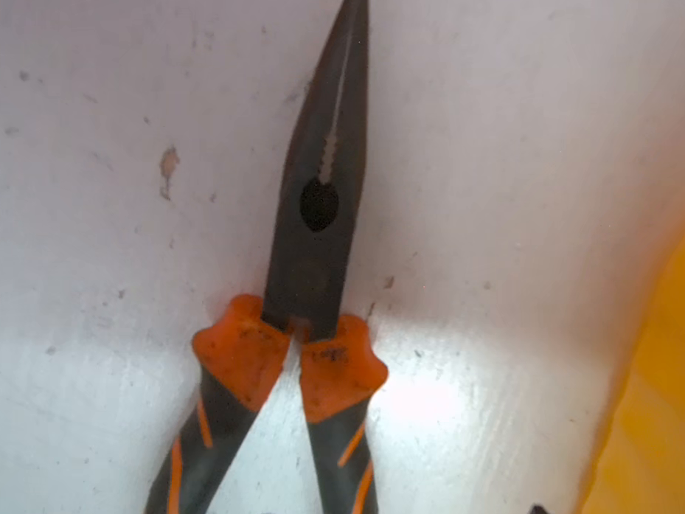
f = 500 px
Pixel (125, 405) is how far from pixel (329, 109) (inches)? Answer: 3.4 in.
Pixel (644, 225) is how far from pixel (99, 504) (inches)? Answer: 6.2 in.
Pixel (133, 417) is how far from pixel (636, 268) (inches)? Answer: 5.3 in.
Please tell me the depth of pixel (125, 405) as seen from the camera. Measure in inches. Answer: 5.1 in.
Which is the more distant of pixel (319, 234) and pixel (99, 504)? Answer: Pixel (99, 504).
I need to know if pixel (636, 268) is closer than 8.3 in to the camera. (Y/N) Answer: Y.
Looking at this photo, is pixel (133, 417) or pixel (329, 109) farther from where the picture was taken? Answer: Pixel (133, 417).
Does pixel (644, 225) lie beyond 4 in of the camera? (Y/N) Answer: Y.
